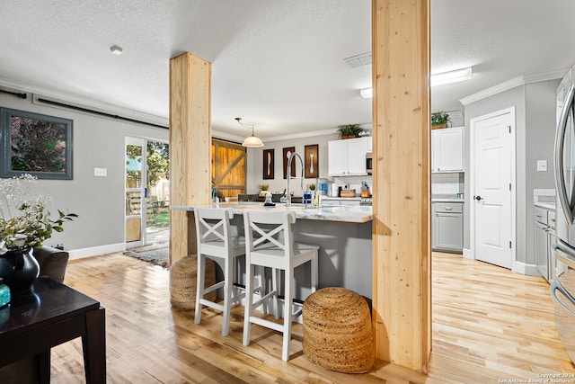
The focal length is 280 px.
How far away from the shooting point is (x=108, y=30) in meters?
2.58

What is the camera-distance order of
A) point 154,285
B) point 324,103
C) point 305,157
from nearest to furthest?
1. point 154,285
2. point 324,103
3. point 305,157

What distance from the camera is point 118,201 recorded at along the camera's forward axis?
499 centimetres

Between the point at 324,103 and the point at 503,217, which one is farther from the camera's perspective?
the point at 324,103

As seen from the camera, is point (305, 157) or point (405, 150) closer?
point (405, 150)

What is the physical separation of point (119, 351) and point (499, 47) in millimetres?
4300

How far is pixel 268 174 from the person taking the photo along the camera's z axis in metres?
7.80

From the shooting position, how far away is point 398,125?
1753 mm

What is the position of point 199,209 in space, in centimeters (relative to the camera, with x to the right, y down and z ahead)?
(-72, 14, 232)

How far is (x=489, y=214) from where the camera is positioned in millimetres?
4188

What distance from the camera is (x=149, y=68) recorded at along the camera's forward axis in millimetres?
3393

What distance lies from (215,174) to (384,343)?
5.81 m

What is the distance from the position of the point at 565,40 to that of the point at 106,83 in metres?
5.27

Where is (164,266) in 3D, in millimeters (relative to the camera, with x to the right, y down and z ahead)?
(-1733, 1054, 4016)

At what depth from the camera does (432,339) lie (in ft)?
6.87

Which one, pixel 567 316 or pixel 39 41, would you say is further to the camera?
pixel 39 41

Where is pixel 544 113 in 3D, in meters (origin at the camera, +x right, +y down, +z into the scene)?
(3.25, -0.99, 3.59)

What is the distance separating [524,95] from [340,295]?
3810 millimetres

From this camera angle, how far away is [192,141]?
9.65 ft

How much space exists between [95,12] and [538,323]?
4435mm

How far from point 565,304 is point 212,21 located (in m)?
3.17

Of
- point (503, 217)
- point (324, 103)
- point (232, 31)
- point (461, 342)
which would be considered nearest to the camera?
point (461, 342)

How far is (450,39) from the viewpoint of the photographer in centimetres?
272
